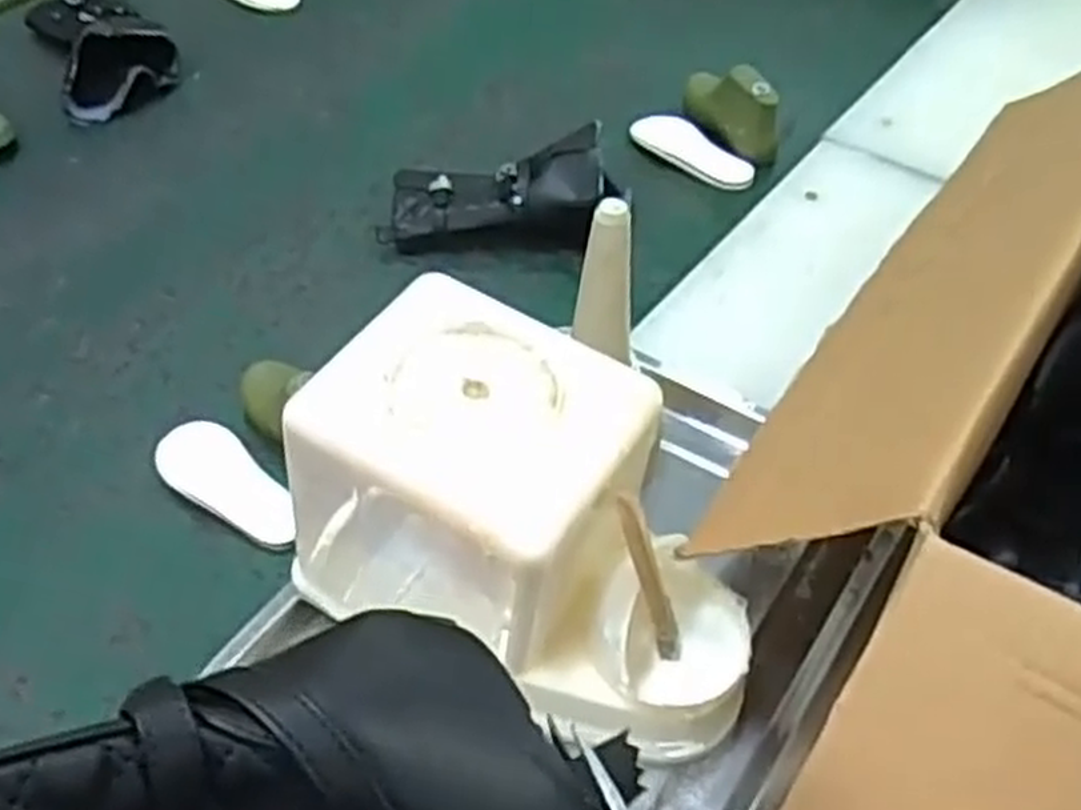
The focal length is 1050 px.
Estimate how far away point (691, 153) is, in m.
1.012
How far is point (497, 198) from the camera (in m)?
0.884
